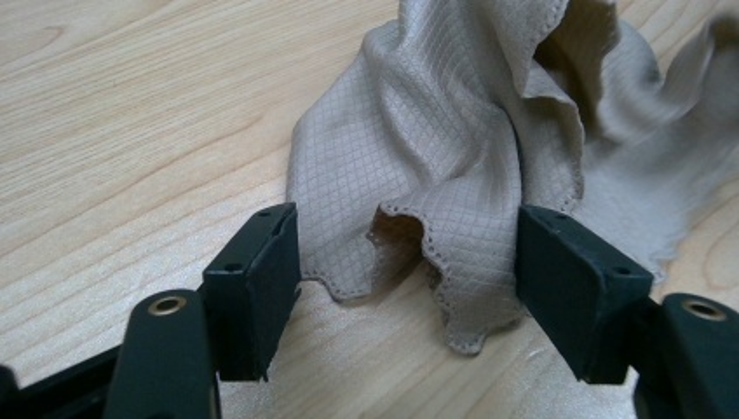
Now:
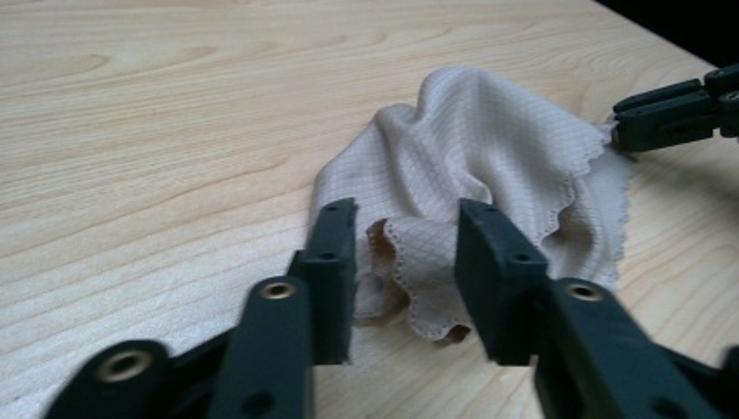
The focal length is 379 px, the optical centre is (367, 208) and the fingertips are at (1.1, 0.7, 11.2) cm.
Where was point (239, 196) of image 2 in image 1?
[211, 168]
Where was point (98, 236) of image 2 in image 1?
[63, 236]
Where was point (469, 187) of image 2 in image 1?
[482, 116]
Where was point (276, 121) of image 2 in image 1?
[250, 69]
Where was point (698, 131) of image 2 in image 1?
out of view
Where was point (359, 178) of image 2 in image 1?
[344, 128]
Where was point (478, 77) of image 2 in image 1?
out of view
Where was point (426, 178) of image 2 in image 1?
[422, 117]
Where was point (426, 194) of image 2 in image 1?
[424, 136]
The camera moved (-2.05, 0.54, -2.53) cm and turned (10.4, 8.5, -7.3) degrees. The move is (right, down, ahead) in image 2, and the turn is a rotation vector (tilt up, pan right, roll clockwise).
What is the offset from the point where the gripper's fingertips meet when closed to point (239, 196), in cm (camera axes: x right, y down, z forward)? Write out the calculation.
Match in image 1: (211, 168)
Lens distortion: small
Corrected for the turn = (211, 168) rotated by (-10.4, -8.5, 7.3) degrees = (145, 212)
Disparity in x = 145 - 239 = -94 px
Pixels from centre = 145 - 367 = -222 px
Depth = (focal length * move right - pixels from centre * move ahead) / disparity = (379 * (-2.05) - (-222) * (-2.53)) / (-94) = (-776.95 - 561.66) / (-94) = -1338.61 / (-94) = 14.2 cm
Right of the camera = (x - centre x) * depth / focal length = (239 - 367) * 14.2 / 379 = -4.8 cm
Down from the camera = (y - centre y) * depth / focal length = (196 - 208) * 14.2 / 379 = -0.4 cm
From the fingertips = (right, down, depth) - fingertips = (-4.8, -0.4, 14.2) - (1.1, 0.7, 11.2) = (-5.9, -1.1, 3.0) cm
Between the fingers? no
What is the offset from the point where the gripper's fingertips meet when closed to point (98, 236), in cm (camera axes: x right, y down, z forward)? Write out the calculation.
Match in image 1: (63, 236)
Lens distortion: small
Corrected for the turn = (63, 236) rotated by (-10.4, -8.5, 7.3) degrees = (-58, 266)
Disparity in x = -58 - 98 = -156 px
Pixels from centre = -58 - 367 = -425 px
Depth = (focal length * move right - pixels from centre * move ahead) / disparity = (379 * (-2.05) - (-425) * (-2.53)) / (-156) = (-776.95 - 1075.25) / (-156) = -1852.2 / (-156) = 11.9 cm
Right of the camera ~ -8.6 cm
Down from the camera ~ 0.9 cm
From the fingertips = (right, down, depth) - fingertips = (-8.6, 0.9, 11.9) - (1.1, 0.7, 11.2) = (-9.7, 0.2, 0.7) cm
Between the fingers? no
